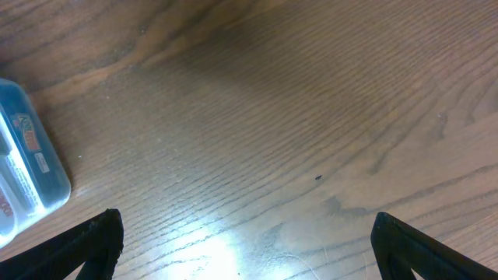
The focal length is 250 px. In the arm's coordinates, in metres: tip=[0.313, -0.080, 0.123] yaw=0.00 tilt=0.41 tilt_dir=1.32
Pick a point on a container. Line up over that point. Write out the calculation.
Container: at (35, 186)
Where the gripper would land: (231, 172)
Gap right in the picture: about -0.145 m
Gap up in the picture: about -0.003 m
Picture right, in the arm's axes = (cos(yaw), sin(yaw)) = (cos(0.00), sin(0.00)) = (1.000, 0.000)
Picture up, in the arm's axes = (-sin(yaw), cos(yaw)) = (0.000, 1.000)
Move = gap right * picture right + gap up * picture up = -0.145 * (1.000, 0.000) + (-0.003) * (0.000, 1.000) = (-0.145, -0.003) m
New position = tip + move = (0.313, -0.080) + (-0.145, -0.003) = (0.168, -0.083) m
Distance to move = sqrt((-0.145)^2 + (-0.003)^2) = 0.145 m
Lined up before moving (within 0.02 m)? 0.145 >= 0.02, so no
